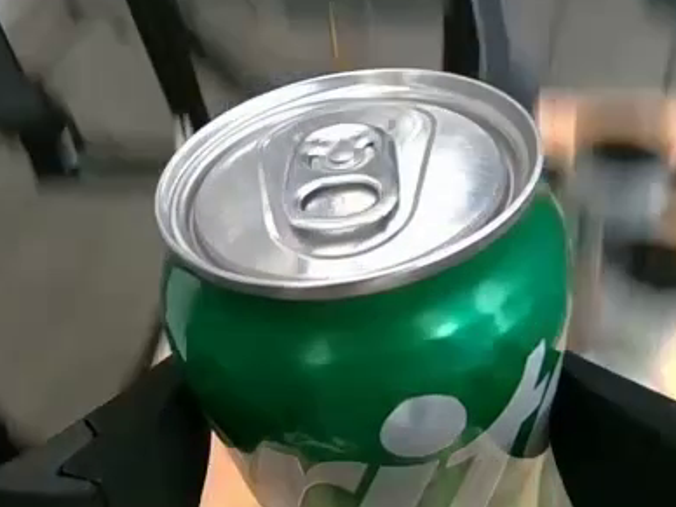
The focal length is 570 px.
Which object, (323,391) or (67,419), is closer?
(323,391)

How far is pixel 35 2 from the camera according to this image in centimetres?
303.8

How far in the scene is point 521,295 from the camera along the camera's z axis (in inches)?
2.99

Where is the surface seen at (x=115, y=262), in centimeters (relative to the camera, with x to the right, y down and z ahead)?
(-75.3, 3.0, 190.9)

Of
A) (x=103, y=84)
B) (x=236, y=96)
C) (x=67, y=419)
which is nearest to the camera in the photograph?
(x=236, y=96)

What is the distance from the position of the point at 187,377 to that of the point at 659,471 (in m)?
0.065

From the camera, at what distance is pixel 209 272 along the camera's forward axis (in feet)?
0.244

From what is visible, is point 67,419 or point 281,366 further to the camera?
point 67,419

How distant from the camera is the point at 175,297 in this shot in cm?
8.3

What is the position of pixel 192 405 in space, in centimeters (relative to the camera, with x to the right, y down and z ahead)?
(-2.3, 2.4, 8.7)

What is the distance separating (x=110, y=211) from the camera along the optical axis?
2.066m

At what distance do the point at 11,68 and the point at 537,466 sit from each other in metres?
0.793

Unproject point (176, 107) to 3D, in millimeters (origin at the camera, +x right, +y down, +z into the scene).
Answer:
(-192, -174, 677)

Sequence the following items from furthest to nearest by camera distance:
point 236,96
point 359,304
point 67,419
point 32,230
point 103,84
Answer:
point 103,84, point 32,230, point 67,419, point 236,96, point 359,304

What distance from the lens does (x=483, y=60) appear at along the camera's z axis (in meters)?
0.434

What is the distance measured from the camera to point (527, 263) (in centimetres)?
7.7

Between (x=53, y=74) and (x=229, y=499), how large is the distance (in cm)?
261.6

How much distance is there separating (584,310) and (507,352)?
23.6 centimetres

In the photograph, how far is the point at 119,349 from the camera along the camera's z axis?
1.698 m

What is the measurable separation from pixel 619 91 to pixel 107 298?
1982 mm

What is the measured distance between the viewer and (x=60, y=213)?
82.16 inches

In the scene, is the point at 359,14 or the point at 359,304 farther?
the point at 359,14
